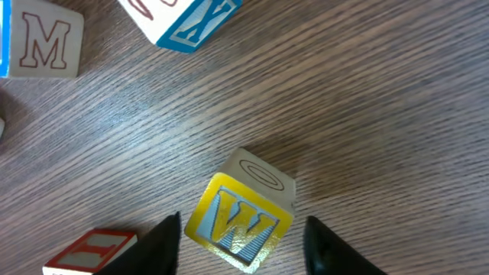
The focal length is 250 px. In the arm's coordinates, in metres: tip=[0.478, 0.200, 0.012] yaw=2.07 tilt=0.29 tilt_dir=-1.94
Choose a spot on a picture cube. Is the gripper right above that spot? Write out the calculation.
Picture cube: at (240, 221)
Going straight down, the gripper lands at: (241, 227)
Offset right in the image ≈ 0.001 m
Offset up in the image ≈ 0.008 m
Image right, in the arm's axes = (cos(yaw), sin(yaw)) = (cos(2.07), sin(2.07)) = (-0.479, 0.878)
Image up, in the arm's axes = (-sin(yaw), cos(yaw)) = (-0.878, -0.479)
Move = offset right × image right + offset up × image up = 0.001 × (-0.479, 0.878) + 0.008 × (-0.878, -0.479) = (-0.008, -0.003) m
New position = tip + move = (0.478, 0.200) + (-0.008, -0.003) = (0.470, 0.197) m
Length of the move = √((-0.008)² + (-0.003)²) = 0.009 m
Lined up (within 0.02 m)? 0.009 < 0.02, so yes
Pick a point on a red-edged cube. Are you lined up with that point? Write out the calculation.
Red-edged cube: at (102, 244)
Going straight down, the gripper lands at: (241, 227)
Offset right in the image ≈ -0.074 m
Offset up in the image ≈ -0.026 m
Image right, in the arm's axes = (cos(yaw), sin(yaw)) = (cos(2.07), sin(2.07)) = (-0.479, 0.878)
Image up, in the arm's axes = (-sin(yaw), cos(yaw)) = (-0.878, -0.479)
Move = offset right × image right + offset up × image up = -0.074 × (-0.479, 0.878) + (-0.026) × (-0.878, -0.479) = (0.058, -0.053) m
New position = tip + move = (0.478, 0.200) + (0.058, -0.053) = (0.536, 0.147) m
Length of the move = √(0.058² + (-0.053)²) = 0.079 m
Lined up (within 0.02 m)? 0.079 ≥ 0.02, so no
